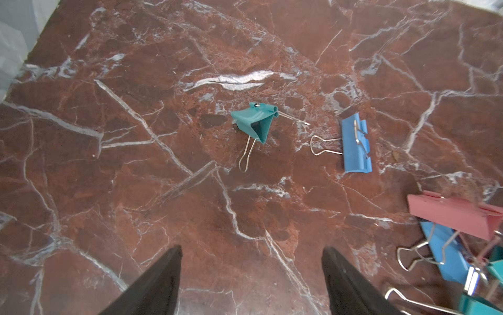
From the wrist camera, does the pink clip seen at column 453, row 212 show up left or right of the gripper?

Right.

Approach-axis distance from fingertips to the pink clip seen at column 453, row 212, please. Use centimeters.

~4.6 cm.

